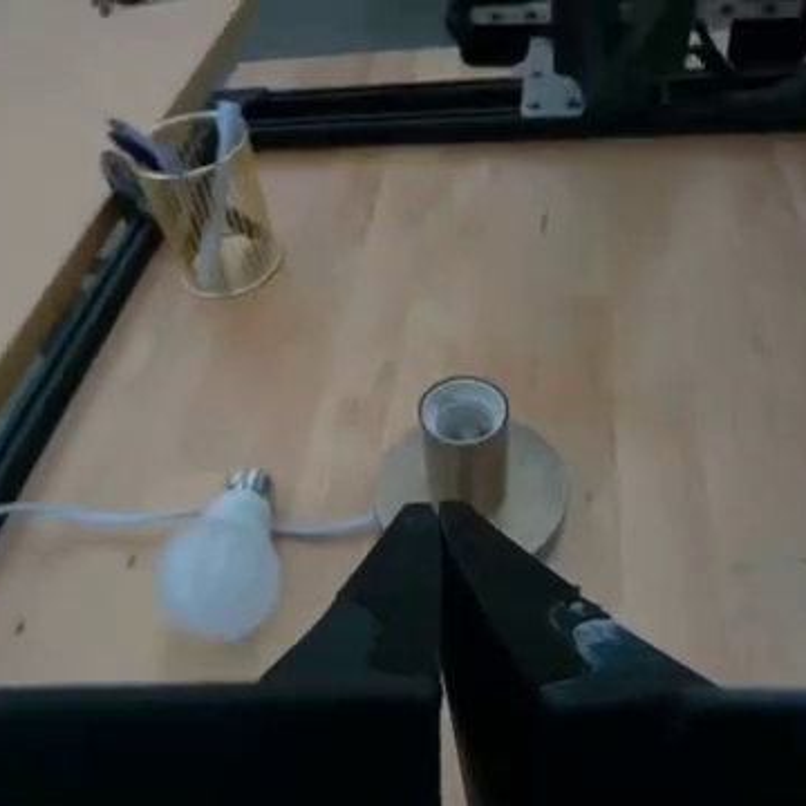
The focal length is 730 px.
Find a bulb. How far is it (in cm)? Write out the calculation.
Pixel: (220, 569)
Endpoints: (219, 495), (219, 639)
Size in pixels = 639 - 495 = 144 px
Physical size ~ 7.1 cm
Distance = focal length * physical size / size in pixels = 730 * 7.1 / 144 = 36.0 cm
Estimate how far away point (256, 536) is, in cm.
35.3
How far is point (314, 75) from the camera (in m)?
0.73
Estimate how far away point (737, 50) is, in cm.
39.5
